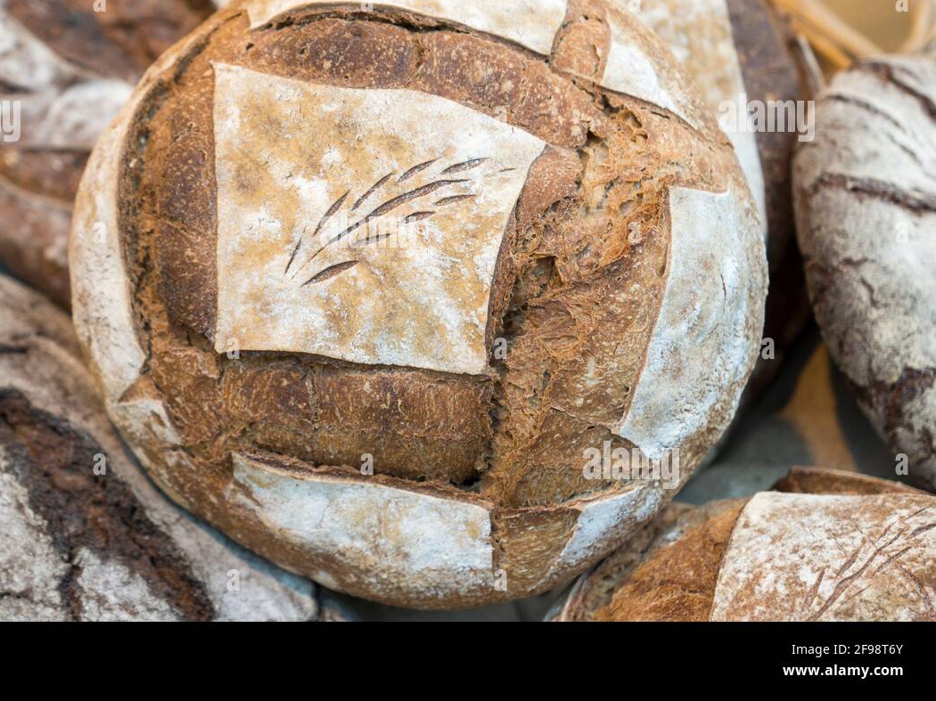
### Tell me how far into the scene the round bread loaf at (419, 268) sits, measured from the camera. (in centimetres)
The round bread loaf at (419, 268) sits about 45.1 centimetres away.

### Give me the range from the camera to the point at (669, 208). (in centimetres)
It's roughly 46.5 centimetres from the lens.

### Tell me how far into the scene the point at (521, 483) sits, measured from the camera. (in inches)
About 18.7 inches from the camera.

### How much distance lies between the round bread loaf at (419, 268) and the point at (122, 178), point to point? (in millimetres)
About 122 millimetres, straight-line.

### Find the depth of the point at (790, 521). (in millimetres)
480 millimetres, roughly.

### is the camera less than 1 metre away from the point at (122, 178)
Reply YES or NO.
YES

